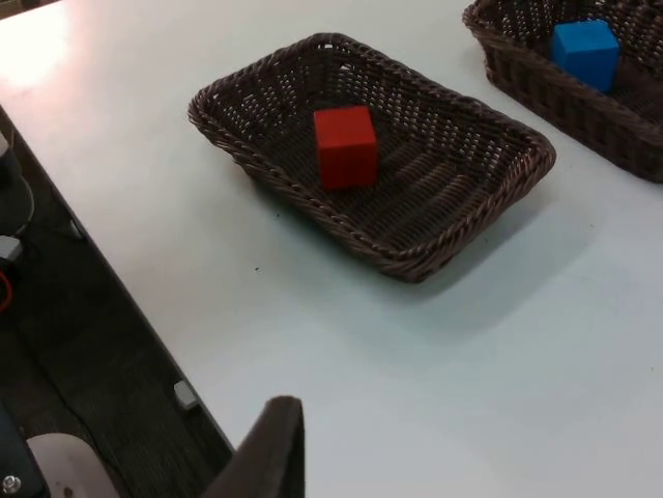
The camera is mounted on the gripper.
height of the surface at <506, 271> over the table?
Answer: It's 0 mm up.
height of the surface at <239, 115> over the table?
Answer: It's 29 mm up.
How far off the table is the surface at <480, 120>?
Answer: Its height is 56 mm.
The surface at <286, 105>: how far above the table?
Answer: Its height is 18 mm.
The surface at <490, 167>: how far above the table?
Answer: It's 25 mm up.
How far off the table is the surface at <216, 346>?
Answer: Its height is 0 mm.
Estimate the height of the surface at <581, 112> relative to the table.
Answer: It's 37 mm up.
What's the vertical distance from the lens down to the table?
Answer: It's 380 mm up.
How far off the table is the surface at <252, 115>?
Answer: Its height is 24 mm.
